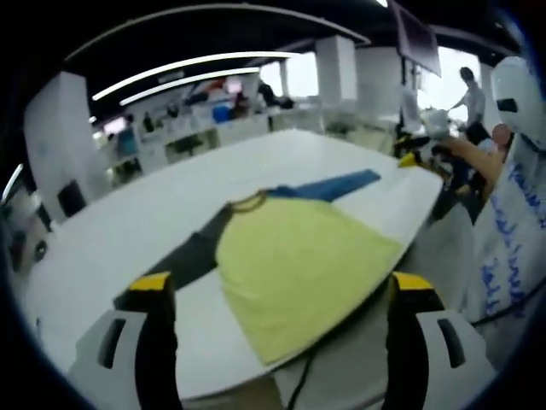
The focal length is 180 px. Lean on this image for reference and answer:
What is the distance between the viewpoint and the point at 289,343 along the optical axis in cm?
22.0

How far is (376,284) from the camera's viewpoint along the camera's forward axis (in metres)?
0.290

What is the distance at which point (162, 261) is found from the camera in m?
0.377

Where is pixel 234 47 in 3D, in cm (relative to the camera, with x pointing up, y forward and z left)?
(449.7, 384.7, 134.3)

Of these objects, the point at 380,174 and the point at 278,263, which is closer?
the point at 278,263

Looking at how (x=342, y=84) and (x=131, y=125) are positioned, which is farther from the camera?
(x=342, y=84)

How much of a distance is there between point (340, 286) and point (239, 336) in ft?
0.672

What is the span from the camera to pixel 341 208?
19.90 inches

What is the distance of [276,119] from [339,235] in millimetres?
2936

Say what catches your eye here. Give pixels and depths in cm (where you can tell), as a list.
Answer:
- white table (128,222): 53.1 cm
- cable (299,385)
- blue sleeve (337,185): 60.7 cm
- dark grey sleeve (192,252): 40.4 cm

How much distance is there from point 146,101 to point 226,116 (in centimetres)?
493.4

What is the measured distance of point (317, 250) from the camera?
0.383 m

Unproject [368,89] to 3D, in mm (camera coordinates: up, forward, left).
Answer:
(3123, 4012, -2518)

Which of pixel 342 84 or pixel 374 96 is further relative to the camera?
pixel 374 96

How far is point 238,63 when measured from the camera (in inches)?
196.17

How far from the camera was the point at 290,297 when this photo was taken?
0.295m

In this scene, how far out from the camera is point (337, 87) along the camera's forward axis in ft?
12.070

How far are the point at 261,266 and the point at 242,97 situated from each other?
16.729 ft
